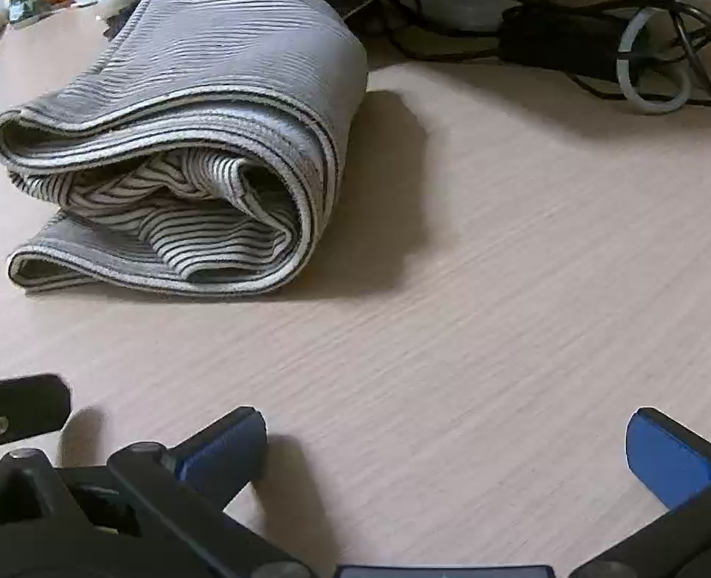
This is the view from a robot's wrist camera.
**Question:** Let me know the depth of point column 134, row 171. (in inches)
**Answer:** 8 inches

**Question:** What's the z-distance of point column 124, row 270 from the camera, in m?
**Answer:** 0.21 metres

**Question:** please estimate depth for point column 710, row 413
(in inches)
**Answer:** 6 inches

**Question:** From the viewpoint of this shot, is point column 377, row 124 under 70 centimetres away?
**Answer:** yes

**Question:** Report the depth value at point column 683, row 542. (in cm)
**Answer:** 6 centimetres

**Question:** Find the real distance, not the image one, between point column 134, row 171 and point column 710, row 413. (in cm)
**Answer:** 22 centimetres

